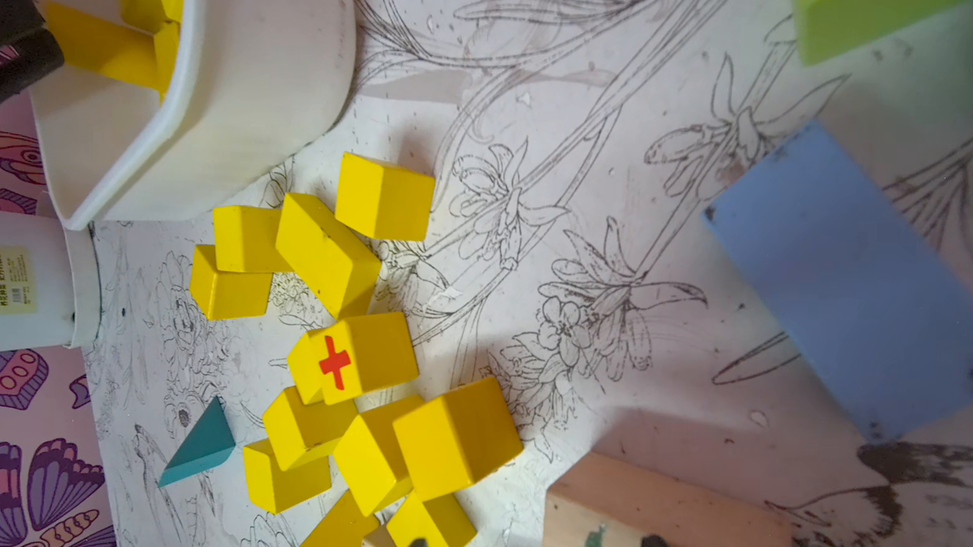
Suppose the image is mirrored so that its left and right trade places. Is the yellow block at column 333, row 262 then on the right or left side?
right
To centre the yellow block at column 333, row 262 in the photo, should the yellow block at column 333, row 262 be slid right or left, as seen from the camera?
right
